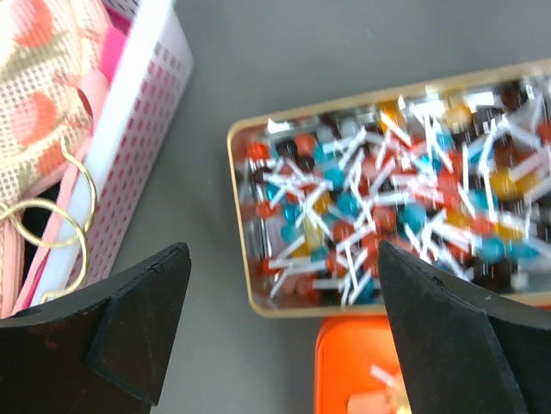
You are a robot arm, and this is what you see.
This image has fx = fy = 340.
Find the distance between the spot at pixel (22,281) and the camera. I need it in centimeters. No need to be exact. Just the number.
22
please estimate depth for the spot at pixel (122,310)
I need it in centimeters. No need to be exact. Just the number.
9
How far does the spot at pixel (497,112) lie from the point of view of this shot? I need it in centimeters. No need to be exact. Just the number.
20
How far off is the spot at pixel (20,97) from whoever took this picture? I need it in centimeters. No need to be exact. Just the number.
18
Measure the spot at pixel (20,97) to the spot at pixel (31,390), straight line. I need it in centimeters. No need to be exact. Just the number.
18
